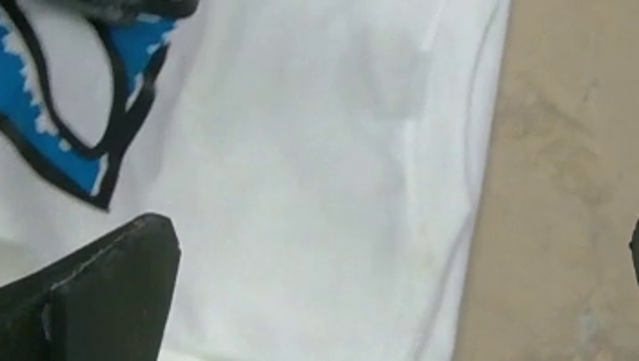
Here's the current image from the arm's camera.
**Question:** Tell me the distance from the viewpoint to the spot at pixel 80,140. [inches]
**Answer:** Estimated at 10.9 in.

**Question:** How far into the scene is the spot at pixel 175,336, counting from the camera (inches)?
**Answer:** Close to 11.8 in.

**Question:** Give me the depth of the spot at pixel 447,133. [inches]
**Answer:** Close to 13.9 in.

